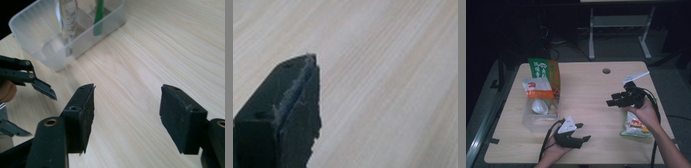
> Tell me which of point (x=345, y=35) and point (x=273, y=132) is more distant from the lens.
point (x=345, y=35)
> Which is further into the scene, point (x=415, y=123) or point (x=308, y=47)?
point (x=308, y=47)
> Can you estimate how far point (x=345, y=35) is from point (x=427, y=143), in centimeters? No need to be exact. Number only.
8
> Distance from camera to point (x=345, y=34) minus distance to point (x=427, y=143): what is it, in centimeters? No need to be exact. Number only.
4
